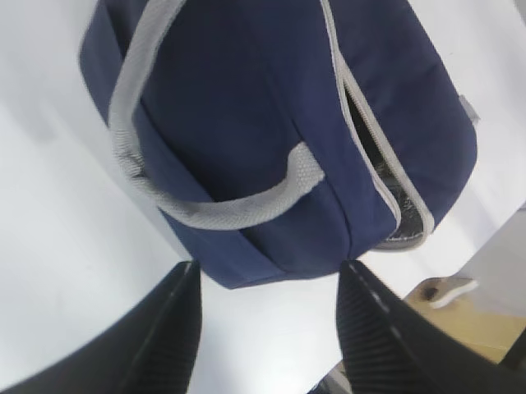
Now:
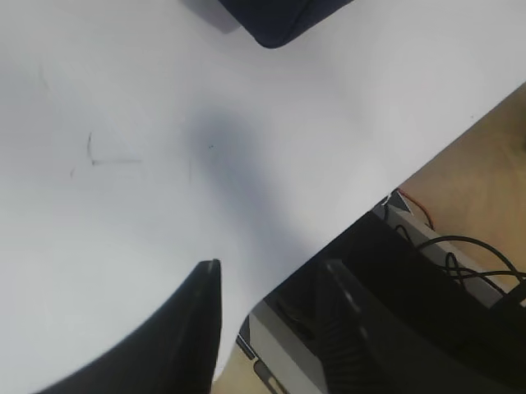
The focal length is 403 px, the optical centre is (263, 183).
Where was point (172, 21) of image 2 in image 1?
[160, 233]
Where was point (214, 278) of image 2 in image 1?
on the gripper
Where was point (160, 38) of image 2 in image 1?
[150, 244]
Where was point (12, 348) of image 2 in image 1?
out of view
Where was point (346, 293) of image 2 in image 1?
on the gripper
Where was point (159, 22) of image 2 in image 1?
[151, 233]
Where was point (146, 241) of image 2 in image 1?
out of view
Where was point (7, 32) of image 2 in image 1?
[32, 239]
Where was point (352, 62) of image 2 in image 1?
hidden
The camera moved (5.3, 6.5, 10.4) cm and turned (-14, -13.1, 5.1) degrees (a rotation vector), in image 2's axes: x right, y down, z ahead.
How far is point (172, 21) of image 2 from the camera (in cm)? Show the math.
In image 1: (160, 233)
Lens distortion: small
Corrected for the turn = (160, 233) rotated by (14, 13.1, -5.1) degrees = (255, 138)
Disparity in y = 138 − 21 = 117 px
Pixels from centre = 138 − 183 = -45 px
Depth = (focal length × move down − pixels from centre × move ahead) / disparity = (403 × 6.5 − (-45) × 10.4) / 117 = (2619.5 − (-468)) / 117 = 3087.5 / 117 = 26.4 cm
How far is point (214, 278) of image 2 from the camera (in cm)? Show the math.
In image 1: it moves with the camera, so can't triangulate
Depth by eye ≈ 10.4 cm
